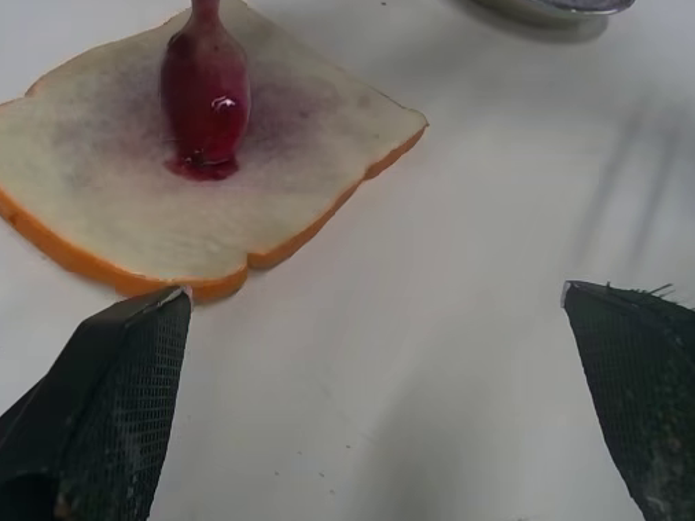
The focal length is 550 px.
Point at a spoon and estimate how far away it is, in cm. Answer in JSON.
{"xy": [206, 77], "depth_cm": 15.2}
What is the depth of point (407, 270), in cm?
18.2
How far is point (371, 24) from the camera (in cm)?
27.1
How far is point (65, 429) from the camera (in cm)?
5.9
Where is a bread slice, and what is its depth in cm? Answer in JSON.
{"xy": [190, 187], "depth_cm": 16.7}
